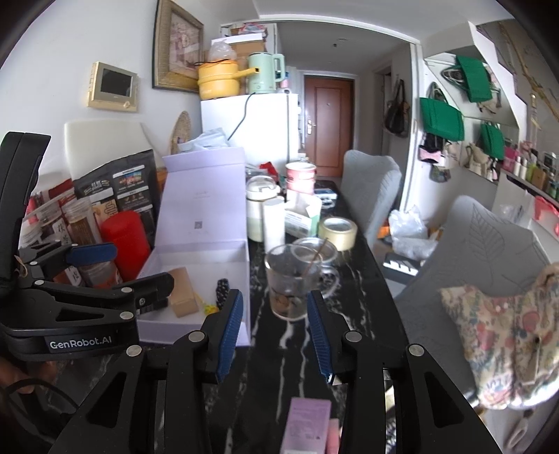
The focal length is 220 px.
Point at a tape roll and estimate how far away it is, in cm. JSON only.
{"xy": [336, 232], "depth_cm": 51.2}
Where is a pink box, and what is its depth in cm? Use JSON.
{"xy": [311, 412], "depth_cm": 19.9}
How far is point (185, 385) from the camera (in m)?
0.053
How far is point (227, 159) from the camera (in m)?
0.532
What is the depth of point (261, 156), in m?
1.057
